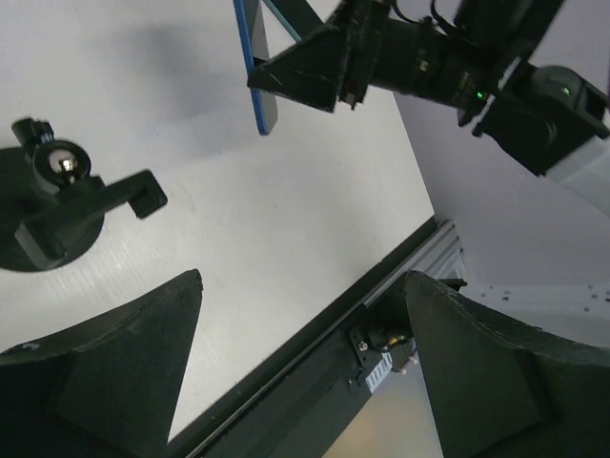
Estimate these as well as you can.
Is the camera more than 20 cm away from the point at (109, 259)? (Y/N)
Y.
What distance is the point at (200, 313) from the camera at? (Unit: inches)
16.8 in or so.
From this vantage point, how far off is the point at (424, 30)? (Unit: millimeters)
300 mm, roughly.
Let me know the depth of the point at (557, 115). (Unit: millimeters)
Close to 281 mm.
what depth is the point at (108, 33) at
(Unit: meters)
0.392 m.
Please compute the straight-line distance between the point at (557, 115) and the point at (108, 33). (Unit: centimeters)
Roughly 43.4 cm in a straight line.
